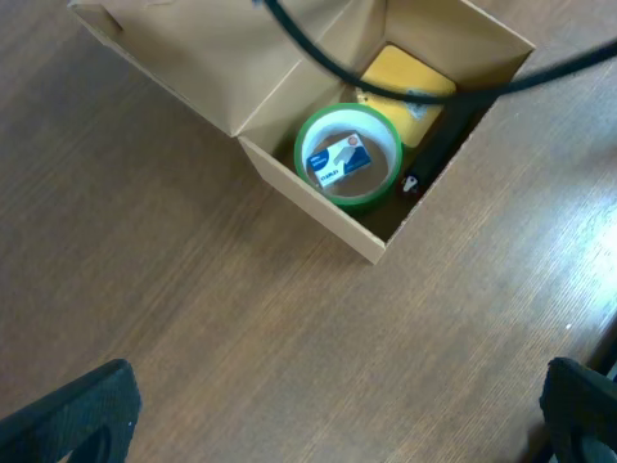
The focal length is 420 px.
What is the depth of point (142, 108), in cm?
40.9
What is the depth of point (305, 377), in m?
0.37
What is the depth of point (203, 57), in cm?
31.0
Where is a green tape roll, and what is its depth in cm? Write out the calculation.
Pixel: (346, 116)
Opposite edges: (308, 121), (392, 184)
Apparent span = sqrt((392 - 308)**2 + (184 - 121)**2) = 105 px
Physical span ~ 8.9 cm
Depth = focal length * physical span / apparent span = 420 * 8.9 / 105 = 35.6 cm
